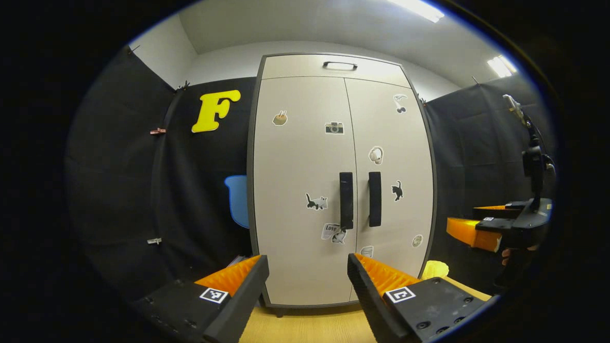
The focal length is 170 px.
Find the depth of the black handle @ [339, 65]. The black handle @ [339, 65] is at a depth of 0.439 m.
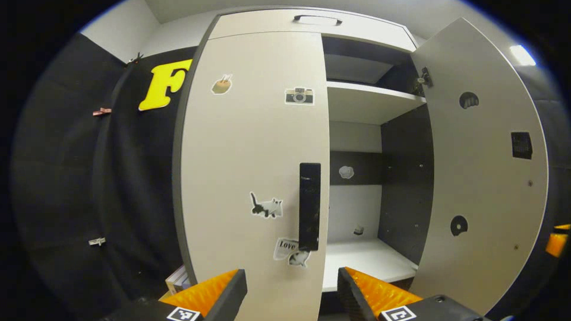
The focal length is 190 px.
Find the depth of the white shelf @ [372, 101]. The white shelf @ [372, 101] is at a depth of 0.398 m.
